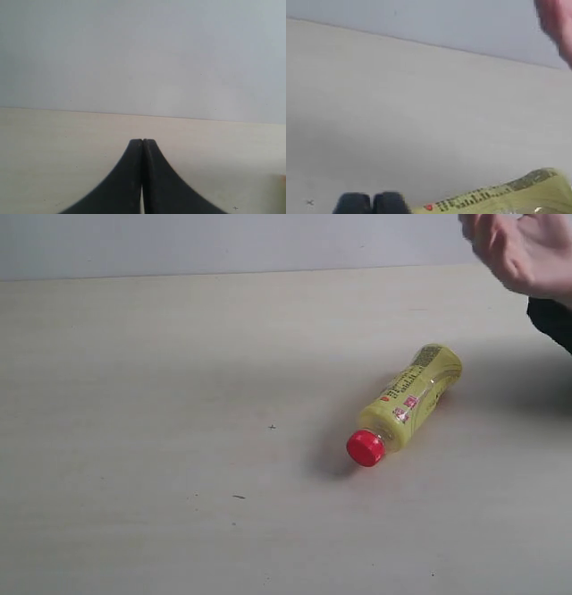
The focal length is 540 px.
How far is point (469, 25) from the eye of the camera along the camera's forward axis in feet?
2.688

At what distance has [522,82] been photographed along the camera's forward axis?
2.530ft

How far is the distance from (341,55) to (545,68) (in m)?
0.306

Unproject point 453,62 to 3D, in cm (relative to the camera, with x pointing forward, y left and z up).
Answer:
(81.4, -3.7, 6.7)

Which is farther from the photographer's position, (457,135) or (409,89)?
(409,89)

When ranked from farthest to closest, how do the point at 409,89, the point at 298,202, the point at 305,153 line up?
the point at 409,89 > the point at 305,153 > the point at 298,202

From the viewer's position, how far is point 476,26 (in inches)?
32.16

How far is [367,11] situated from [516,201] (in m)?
0.488

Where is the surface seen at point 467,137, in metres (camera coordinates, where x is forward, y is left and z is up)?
(0.659, -0.046, -0.037)

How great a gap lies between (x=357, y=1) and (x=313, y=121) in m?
0.275

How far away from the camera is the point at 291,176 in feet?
1.932

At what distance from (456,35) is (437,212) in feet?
1.389

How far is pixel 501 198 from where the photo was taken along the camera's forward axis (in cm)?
48.5

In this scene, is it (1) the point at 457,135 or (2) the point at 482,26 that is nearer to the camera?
(1) the point at 457,135

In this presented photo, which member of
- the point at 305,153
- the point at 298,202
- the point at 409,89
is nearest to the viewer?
the point at 298,202

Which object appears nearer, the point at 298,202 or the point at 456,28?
the point at 298,202

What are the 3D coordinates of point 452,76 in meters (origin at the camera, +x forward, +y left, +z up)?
(0.780, -0.033, 0.043)

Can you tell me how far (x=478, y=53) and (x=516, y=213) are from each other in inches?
15.72

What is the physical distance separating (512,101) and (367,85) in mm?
198

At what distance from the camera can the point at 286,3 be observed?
3.037 feet

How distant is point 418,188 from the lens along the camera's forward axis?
58.2cm

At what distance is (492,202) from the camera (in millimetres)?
480

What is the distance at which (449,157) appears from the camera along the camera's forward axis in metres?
0.626
